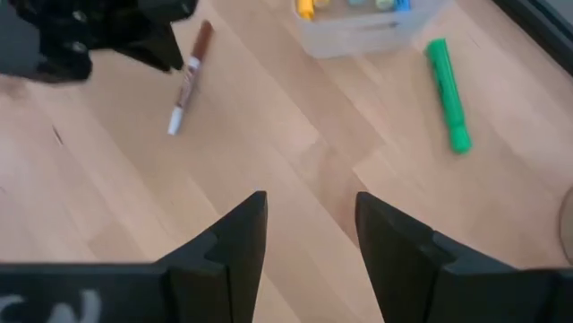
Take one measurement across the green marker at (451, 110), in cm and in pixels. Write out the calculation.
Real size ≈ 12.3 cm
Edges: (434, 40), (462, 154)
Size in pixels = √((462 - 434)² + (154 - 40)²) = 117 px
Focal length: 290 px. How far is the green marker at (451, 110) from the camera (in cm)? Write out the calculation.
Depth = focal length · real size / size in pixels = 290 · 12.3 / 117 = 30.5 cm
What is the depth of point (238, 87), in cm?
33.1
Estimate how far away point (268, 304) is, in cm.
30.1
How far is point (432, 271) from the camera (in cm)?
6.2
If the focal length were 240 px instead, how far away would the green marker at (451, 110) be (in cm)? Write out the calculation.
Depth = focal length · real size / size in pixels = 240 · 12.3 / 117 = 25.2 cm
